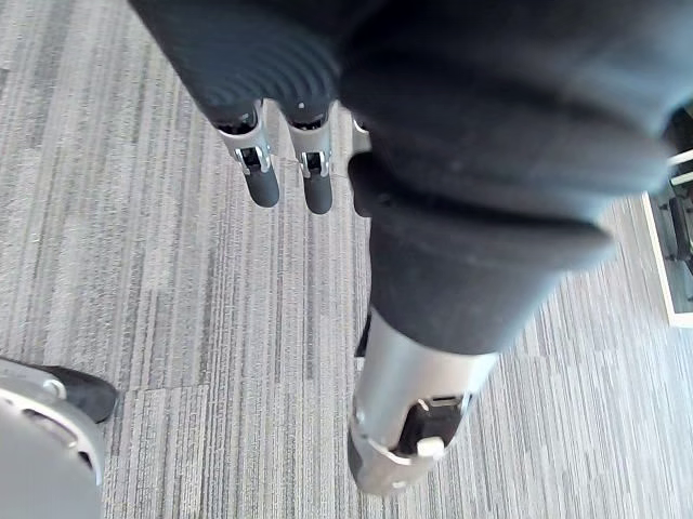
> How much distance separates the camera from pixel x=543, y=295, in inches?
2.9
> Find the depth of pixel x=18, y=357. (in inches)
16.9
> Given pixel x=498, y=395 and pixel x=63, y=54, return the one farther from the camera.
pixel x=498, y=395
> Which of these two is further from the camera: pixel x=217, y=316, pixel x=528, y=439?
pixel x=528, y=439
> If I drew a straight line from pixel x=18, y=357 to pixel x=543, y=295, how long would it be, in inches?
24.1
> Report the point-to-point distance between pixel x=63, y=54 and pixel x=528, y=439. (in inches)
58.7
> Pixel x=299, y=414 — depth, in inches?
25.1
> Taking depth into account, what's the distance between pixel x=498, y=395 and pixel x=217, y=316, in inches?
34.8
